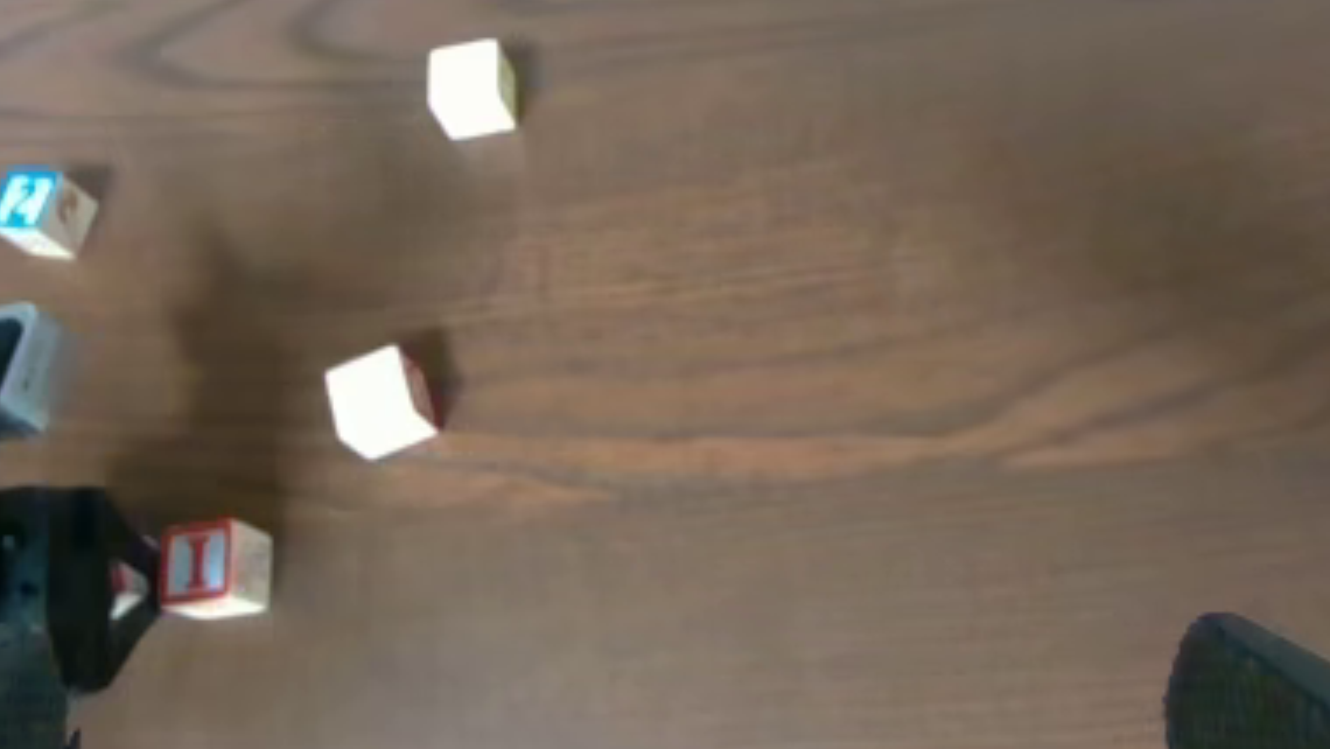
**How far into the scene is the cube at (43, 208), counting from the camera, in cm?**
~51.1 cm

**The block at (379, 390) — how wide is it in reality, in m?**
~0.037 m

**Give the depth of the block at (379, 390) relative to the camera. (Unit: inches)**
~17.1 in

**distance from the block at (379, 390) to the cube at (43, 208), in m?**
~0.199 m

